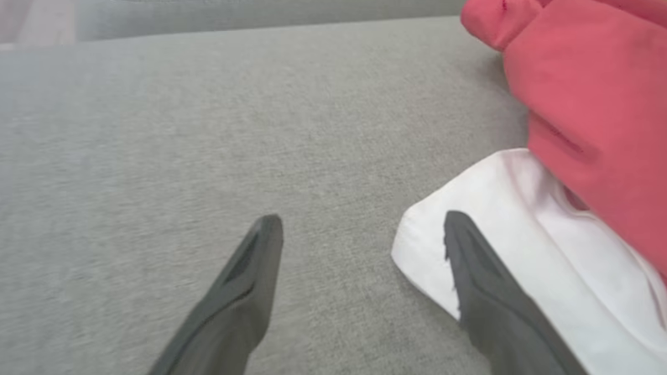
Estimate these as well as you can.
<question>Camera-to-spot at pixel [659, 75] range (mm)? Roughly is fine.</question>
<answer>164 mm</answer>
<question>Camera-to-spot at pixel [473, 261] range (mm)? Roughly is fine.</question>
<answer>84 mm</answer>
<question>Camera-to-spot at pixel [587, 59] range (mm)? Roughly is fine.</question>
<answer>173 mm</answer>
<question>Camera-to-spot at pixel [481, 65] range (mm)? Roughly is fine.</question>
<answer>287 mm</answer>
<question>Camera-to-spot at pixel [33, 58] range (mm)? Roughly is fine.</question>
<answer>276 mm</answer>
<question>Camera-to-spot at pixel [629, 191] range (mm)? Roughly is fine.</question>
<answer>146 mm</answer>
<question>Let me know the depth of the spot at pixel [257, 115]. In mm, please. Roughly is fine.</question>
<answer>233 mm</answer>
<question>I want to know how far the spot at pixel [473, 261] is from the spot at pixel [587, 59]. In mm, please. Roughly is fine.</question>
<answer>141 mm</answer>
